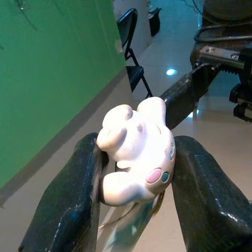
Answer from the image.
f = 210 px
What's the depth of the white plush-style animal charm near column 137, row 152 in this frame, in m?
0.084 meters.
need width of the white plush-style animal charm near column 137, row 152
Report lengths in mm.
27 millimeters.
